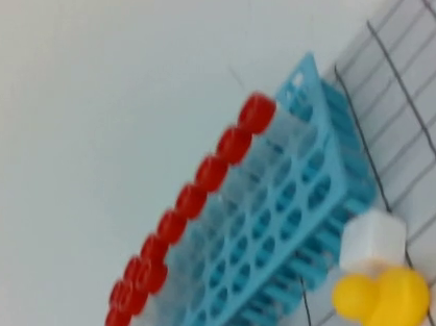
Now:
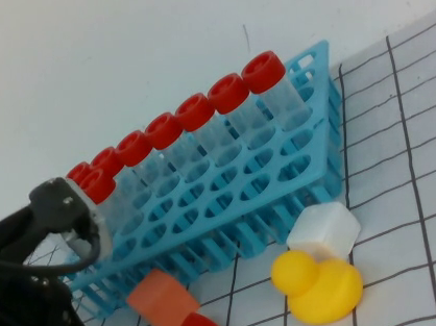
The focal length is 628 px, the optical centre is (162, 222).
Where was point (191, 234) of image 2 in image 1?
[251, 289]
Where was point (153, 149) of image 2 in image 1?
[188, 221]
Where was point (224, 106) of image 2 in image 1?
[235, 158]
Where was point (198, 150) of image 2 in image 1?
[230, 204]
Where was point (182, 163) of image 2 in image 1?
[221, 220]
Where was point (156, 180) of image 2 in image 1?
[205, 246]
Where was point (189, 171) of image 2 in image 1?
[230, 226]
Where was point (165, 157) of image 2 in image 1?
[202, 223]
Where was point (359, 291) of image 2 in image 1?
[425, 292]
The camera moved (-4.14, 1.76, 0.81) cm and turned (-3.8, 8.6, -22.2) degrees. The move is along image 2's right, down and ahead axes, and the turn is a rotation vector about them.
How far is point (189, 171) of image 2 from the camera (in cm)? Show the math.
In image 1: (230, 226)
Lens distortion: small
With the camera's turn undone = (230, 226) rotated by (3.8, -8.6, 22.2) degrees = (139, 193)
Parallax in x = 139 - 189 = -50 px
Pixels from centre = 139 - 162 = -23 px
Depth = (focal length * move right - pixels from centre * move ahead) / parallax = (628 * (-4.14) - (-23) * 0.81) / (-50) = (-2599.92 - (-18.63)) / (-50) = -2581.29 / (-50) = 51.6 cm
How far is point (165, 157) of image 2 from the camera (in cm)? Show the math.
In image 1: (202, 223)
Lens distortion: small
With the camera's turn undone = (202, 223) rotated by (3.8, -8.6, 22.2) degrees = (115, 179)
Parallax in x = 115 - 165 = -50 px
Pixels from centre = 115 - 162 = -47 px
Depth = (focal length * move right - pixels from centre * move ahead) / parallax = (628 * (-4.14) - (-47) * 0.81) / (-50) = (-2599.92 - (-38.07)) / (-50) = -2561.85 / (-50) = 51.2 cm
